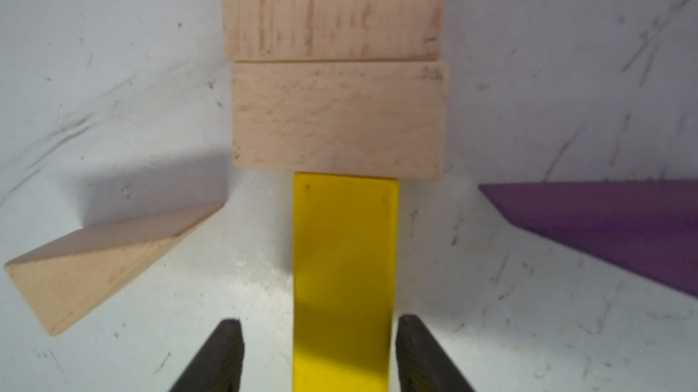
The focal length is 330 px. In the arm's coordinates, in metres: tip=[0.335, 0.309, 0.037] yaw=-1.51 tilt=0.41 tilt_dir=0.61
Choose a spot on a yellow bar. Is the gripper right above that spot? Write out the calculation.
Yellow bar: at (343, 267)
Where the gripper would land: (323, 323)
Error right in the picture ≈ 0.006 m
Error up in the picture ≈ 0.018 m
Picture right, in the arm's axes = (cos(yaw), sin(yaw)) = (cos(-1.51), sin(-1.51)) = (0.061, -0.998)
Picture up, in the arm's axes = (-sin(yaw), cos(yaw)) = (0.998, 0.061)
Move = error right × picture right + error up × picture up = 0.006 × (0.061, -0.998) + 0.018 × (0.998, 0.061) = (0.018, -0.005) m
Target = tip + move = (0.335, 0.309) + (0.018, -0.005) = (0.353, 0.304) m
Length of the move = √(0.018² + (-0.005)²) = 0.019 m
Lined up (within 0.02 m)? 0.019 < 0.02, so yes
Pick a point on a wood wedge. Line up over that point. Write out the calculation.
Wood wedge: at (105, 262)
Where the gripper would land: (323, 323)
Error right in the picture ≈ -0.062 m
Error up in the picture ≈ 0.018 m
Picture right, in the arm's axes = (cos(yaw), sin(yaw)) = (cos(-1.51), sin(-1.51)) = (0.061, -0.998)
Picture up, in the arm's axes = (-sin(yaw), cos(yaw)) = (0.998, 0.061)
Move = error right × picture right + error up × picture up = -0.062 × (0.061, -0.998) + 0.018 × (0.998, 0.061) = (0.014, 0.063) m
Target = tip + move = (0.335, 0.309) + (0.014, 0.063) = (0.349, 0.372) m
Length of the move = √(0.014² + 0.063²) = 0.065 m
Lined up to begin with (within 0.02 m)? 0.065 ≥ 0.02, so no
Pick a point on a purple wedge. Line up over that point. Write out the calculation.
Purple wedge: at (669, 236)
Where the gripper would land: (323, 323)
Error right in the picture ≈ 0.074 m
Error up in the picture ≈ 0.037 m
Picture right, in the arm's axes = (cos(yaw), sin(yaw)) = (cos(-1.51), sin(-1.51)) = (0.061, -0.998)
Picture up, in the arm's axes = (-sin(yaw), cos(yaw)) = (0.998, 0.061)
Move = error right × picture right + error up × picture up = 0.074 × (0.061, -0.998) + 0.037 × (0.998, 0.061) = (0.041, -0.072) m
Target = tip + move = (0.335, 0.309) + (0.041, -0.072) = (0.376, 0.237) m
Length of the move = √(0.041² + (-0.072)²) = 0.083 m
Lined up to begin with (within 0.02 m)? 0.083 ≥ 0.02, so no
